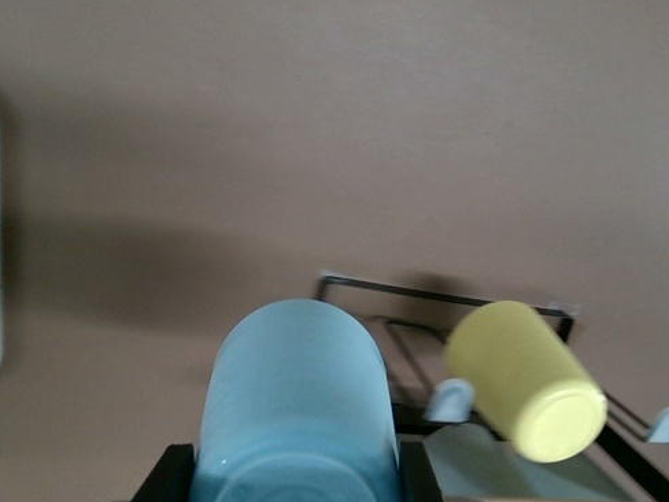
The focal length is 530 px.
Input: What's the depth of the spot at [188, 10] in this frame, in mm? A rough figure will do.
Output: About 338 mm.
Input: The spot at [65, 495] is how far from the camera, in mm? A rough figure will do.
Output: About 425 mm.
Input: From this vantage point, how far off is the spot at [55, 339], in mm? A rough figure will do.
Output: About 384 mm.
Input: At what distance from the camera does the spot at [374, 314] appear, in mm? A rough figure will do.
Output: About 434 mm.
